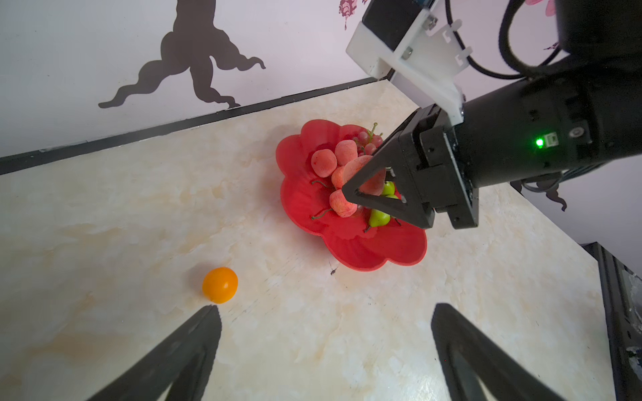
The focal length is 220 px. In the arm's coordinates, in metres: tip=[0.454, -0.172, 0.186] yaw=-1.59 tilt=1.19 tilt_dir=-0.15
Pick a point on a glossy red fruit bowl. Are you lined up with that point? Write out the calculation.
Glossy red fruit bowl: at (395, 243)
Spot straight below the gripper: (269, 361)
Gap right in the image ≈ 0.158 m
Gap up in the image ≈ 0.131 m
Image right, in the arm's axes = (cos(yaw), sin(yaw)) = (cos(-1.59), sin(-1.59)) = (-0.019, -1.000)
Image up, in the arm's axes = (-sin(yaw), cos(yaw)) = (1.000, -0.019)
Move = gap right × image right + gap up × image up = 0.158 × (-0.019, -1.000) + 0.131 × (1.000, -0.019) = (0.128, -0.160) m
New position = tip + move = (0.454, -0.172) + (0.128, -0.160) = (0.582, -0.332) m
Length of the move = √(0.128² + (-0.160)²) = 0.205 m
Lined up (within 0.02 m)? 0.205 ≥ 0.02, so no
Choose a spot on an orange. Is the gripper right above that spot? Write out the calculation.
Orange: at (221, 280)
Spot straight below the gripper: (269, 361)
Gap right in the image ≈ -0.059 m
Gap up in the image ≈ 0.058 m
Image right, in the arm's axes = (cos(yaw), sin(yaw)) = (cos(-1.59), sin(-1.59)) = (-0.019, -1.000)
Image up, in the arm's axes = (-sin(yaw), cos(yaw)) = (1.000, -0.019)
Move = gap right × image right + gap up × image up = -0.059 × (-0.019, -1.000) + 0.058 × (1.000, -0.019) = (0.059, 0.058) m
New position = tip + move = (0.454, -0.172) + (0.059, 0.058) = (0.513, -0.114) m
Length of the move = √(0.059² + 0.058²) = 0.083 m
Lined up (within 0.02 m)? 0.083 ≥ 0.02, so no
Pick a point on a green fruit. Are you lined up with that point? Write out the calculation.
Green fruit: at (382, 220)
Spot straight below the gripper: (269, 361)
Gap right in the image ≈ 0.143 m
Gap up in the image ≈ 0.165 m
Image right, in the arm's axes = (cos(yaw), sin(yaw)) = (cos(-1.59), sin(-1.59)) = (-0.019, -1.000)
Image up, in the arm's axes = (-sin(yaw), cos(yaw)) = (1.000, -0.019)
Move = gap right × image right + gap up × image up = 0.143 × (-0.019, -1.000) + 0.165 × (1.000, -0.019) = (0.162, -0.146) m
New position = tip + move = (0.454, -0.172) + (0.162, -0.146) = (0.616, -0.318) m
Length of the move = √(0.162² + (-0.146)²) = 0.218 m
Lined up (within 0.02 m)? 0.218 ≥ 0.02, so no
